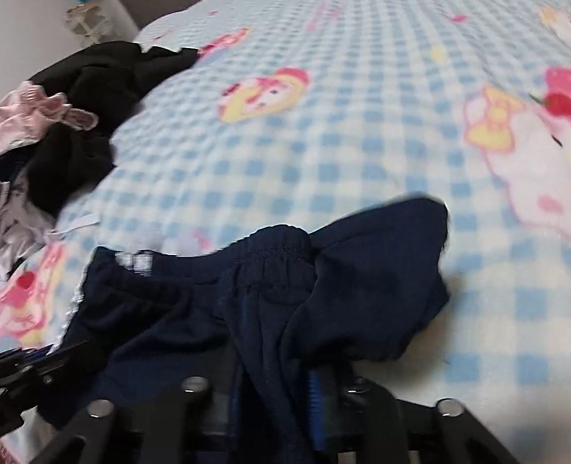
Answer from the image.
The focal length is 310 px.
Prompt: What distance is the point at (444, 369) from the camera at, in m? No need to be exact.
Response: It's 0.11 m away.

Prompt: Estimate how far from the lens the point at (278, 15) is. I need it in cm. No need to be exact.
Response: It's 46 cm away.

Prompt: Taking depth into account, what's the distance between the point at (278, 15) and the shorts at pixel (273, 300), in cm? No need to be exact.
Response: They're about 54 cm apart.

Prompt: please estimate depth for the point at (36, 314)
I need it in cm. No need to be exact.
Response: The point at (36, 314) sits about 23 cm away.

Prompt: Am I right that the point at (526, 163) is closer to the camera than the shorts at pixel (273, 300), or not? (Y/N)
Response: N

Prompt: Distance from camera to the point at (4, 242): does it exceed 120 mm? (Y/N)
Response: Y

